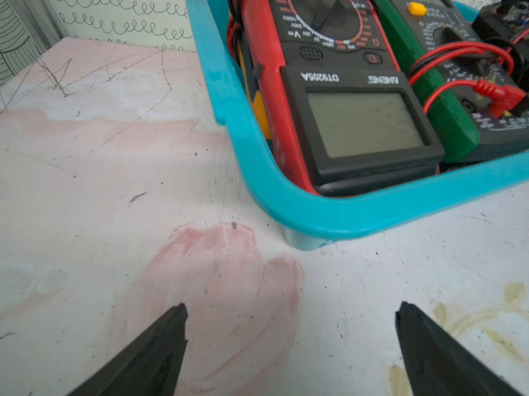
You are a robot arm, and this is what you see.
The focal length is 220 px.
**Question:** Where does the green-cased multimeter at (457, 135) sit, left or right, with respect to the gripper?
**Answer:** Confirmed: right.

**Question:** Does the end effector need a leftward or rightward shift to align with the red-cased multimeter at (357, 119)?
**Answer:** Easy: right.

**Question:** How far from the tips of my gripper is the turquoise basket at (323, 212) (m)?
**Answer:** The fingertips are 0.052 meters from the turquoise basket at (323, 212).

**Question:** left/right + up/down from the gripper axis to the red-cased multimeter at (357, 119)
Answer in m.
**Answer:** To line the gripper up with the red-cased multimeter at (357, 119) in its own frame, it should move 0.031 meters to the right and 0.069 meters up.

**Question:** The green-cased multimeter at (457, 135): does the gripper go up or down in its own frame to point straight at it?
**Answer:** In the gripper's own frame, pointing straight at the green-cased multimeter at (457, 135) requires the gripper to move up.

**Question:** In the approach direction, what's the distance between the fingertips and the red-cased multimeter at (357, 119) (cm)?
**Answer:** Something like 4.9 centimeters.

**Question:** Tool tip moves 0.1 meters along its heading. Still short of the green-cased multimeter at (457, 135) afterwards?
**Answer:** nope

